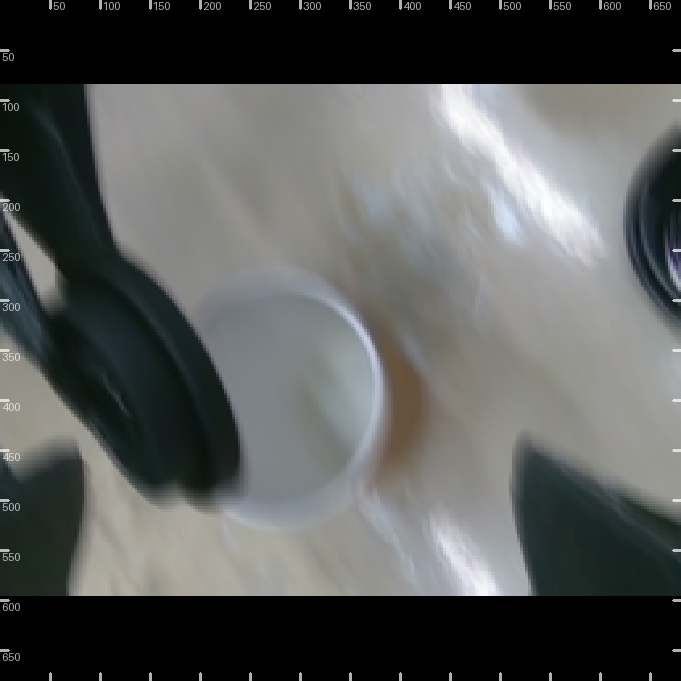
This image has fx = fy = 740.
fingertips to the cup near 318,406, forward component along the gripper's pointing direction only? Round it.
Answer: ~14 centimeters
